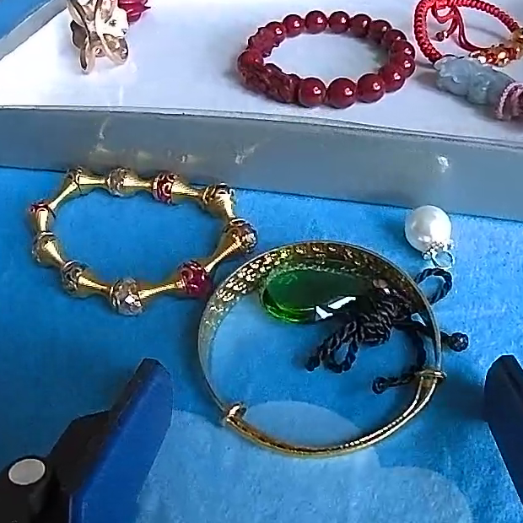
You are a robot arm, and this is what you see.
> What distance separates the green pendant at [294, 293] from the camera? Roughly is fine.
14 cm
